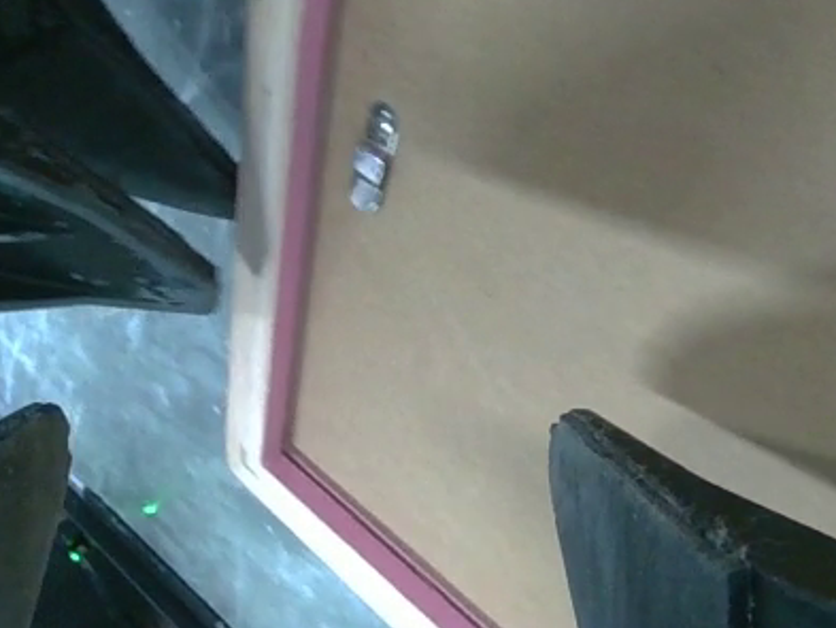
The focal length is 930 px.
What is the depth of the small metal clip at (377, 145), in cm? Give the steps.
Real span ≈ 2.3 cm
Endpoints: (360, 209), (388, 106)
Span in pixels = √((388 − 360)² + (209 − 106)²) = 107 px
Distance = focal length × real span / span in pixels = 930 × 2.3 / 107 = 20.0 cm
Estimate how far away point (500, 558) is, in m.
0.21
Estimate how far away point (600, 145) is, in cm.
15.0
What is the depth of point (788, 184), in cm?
13.0
